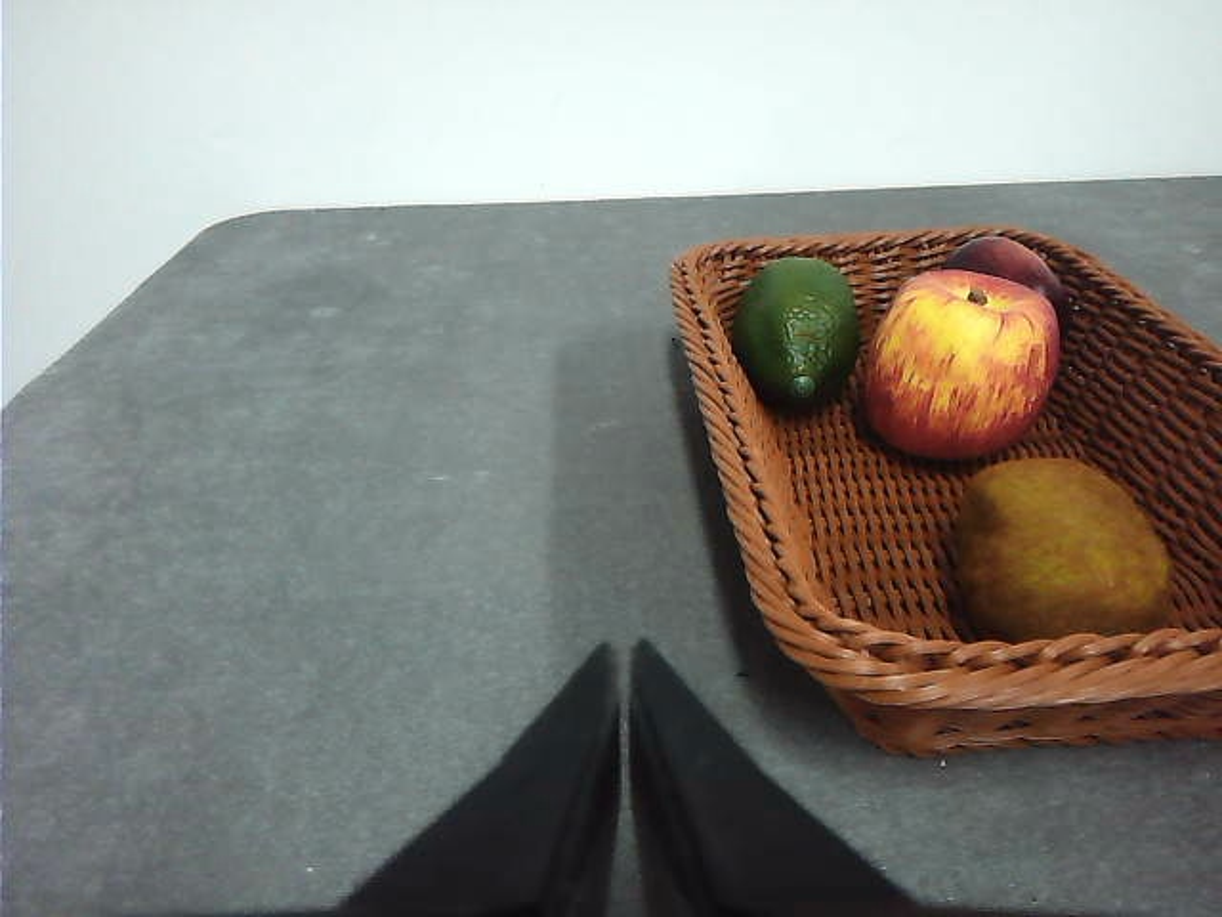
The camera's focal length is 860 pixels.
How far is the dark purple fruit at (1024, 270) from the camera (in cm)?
35.6
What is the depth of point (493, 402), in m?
0.42
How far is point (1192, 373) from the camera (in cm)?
32.1
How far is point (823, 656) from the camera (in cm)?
20.1
